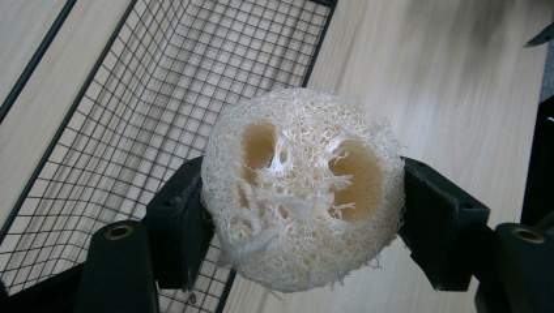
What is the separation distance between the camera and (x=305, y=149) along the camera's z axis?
3.22 inches

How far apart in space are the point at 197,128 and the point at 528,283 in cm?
25.9

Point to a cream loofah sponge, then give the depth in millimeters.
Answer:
[301, 189], 80 millimeters

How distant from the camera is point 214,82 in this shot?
285 millimetres

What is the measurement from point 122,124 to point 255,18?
0.572 ft

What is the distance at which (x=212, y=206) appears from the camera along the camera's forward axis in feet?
0.26

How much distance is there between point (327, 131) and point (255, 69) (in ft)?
0.74

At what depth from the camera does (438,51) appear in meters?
0.30

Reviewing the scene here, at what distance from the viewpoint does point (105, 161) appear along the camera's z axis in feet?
0.86

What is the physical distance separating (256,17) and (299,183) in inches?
10.77

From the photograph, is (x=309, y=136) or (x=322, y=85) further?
(x=322, y=85)

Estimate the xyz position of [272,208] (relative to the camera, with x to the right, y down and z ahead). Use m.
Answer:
(-0.001, 0.014, 0.078)

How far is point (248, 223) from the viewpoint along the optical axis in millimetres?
77

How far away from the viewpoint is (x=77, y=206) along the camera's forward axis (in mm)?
254

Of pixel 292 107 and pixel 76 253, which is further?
pixel 76 253

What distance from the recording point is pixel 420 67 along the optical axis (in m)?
0.30

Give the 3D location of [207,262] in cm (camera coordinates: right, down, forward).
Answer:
(-6.2, 9.4, 25.0)

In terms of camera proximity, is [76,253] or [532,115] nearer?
[76,253]
